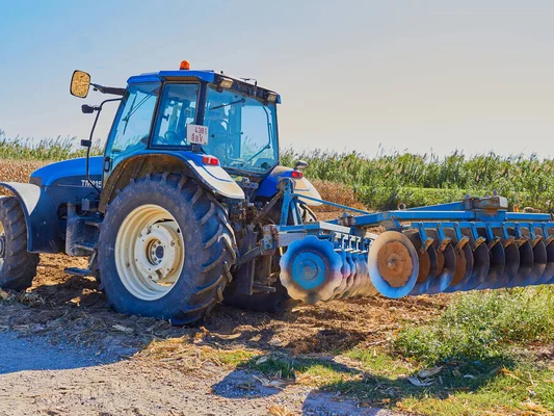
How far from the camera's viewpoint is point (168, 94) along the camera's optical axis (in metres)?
5.78

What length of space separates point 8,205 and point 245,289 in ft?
10.2

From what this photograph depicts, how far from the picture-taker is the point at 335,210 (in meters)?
15.6

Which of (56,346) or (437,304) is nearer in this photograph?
(56,346)

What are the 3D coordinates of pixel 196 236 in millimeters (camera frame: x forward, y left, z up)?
(5011, 641, -229)

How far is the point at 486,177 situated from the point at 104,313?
13968 mm

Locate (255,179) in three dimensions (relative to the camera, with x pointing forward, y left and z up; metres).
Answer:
(6.18, 0.22, 0.28)

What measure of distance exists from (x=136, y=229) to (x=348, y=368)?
2.48 meters

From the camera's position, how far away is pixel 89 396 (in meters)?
3.61

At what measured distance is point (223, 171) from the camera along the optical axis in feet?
17.3

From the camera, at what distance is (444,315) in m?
5.34

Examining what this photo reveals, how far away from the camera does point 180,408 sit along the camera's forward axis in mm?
3475

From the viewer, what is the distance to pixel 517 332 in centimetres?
492

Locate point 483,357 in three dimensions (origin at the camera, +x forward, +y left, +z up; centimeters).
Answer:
(434, -144, -104)

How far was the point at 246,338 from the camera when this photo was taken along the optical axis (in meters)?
5.06

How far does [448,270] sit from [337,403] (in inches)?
50.1

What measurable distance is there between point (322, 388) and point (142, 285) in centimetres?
244

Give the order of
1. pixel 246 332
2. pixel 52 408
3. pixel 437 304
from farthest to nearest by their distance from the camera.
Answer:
pixel 437 304, pixel 246 332, pixel 52 408

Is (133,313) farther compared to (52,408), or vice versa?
(133,313)

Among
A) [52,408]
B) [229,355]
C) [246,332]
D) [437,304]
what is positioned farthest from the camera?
[437,304]

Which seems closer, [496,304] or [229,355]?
[229,355]

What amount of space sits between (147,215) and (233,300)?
4.11ft

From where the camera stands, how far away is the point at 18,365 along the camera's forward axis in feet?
13.8
